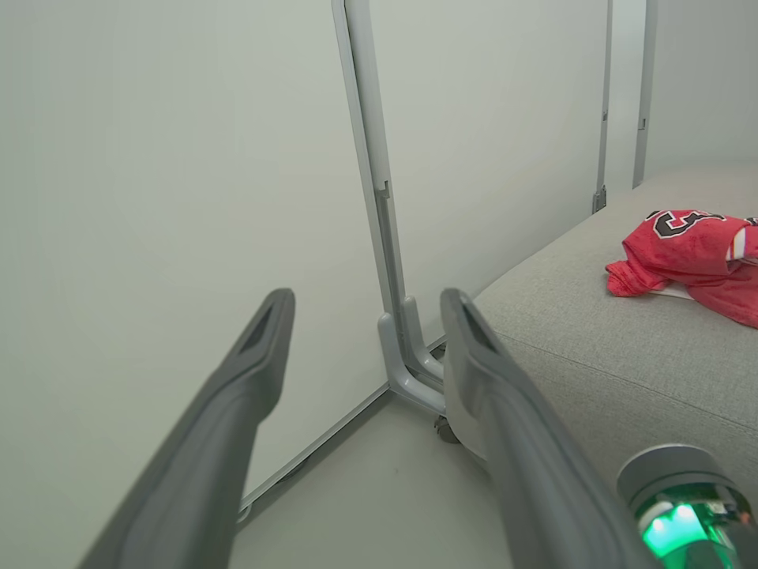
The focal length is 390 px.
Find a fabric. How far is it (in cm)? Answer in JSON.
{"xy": [693, 247], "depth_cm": 43.1}
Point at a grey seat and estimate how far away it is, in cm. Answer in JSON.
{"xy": [654, 374], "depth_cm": 39.1}
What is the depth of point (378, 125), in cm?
70.0
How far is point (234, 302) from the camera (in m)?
0.571
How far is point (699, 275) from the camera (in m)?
0.441
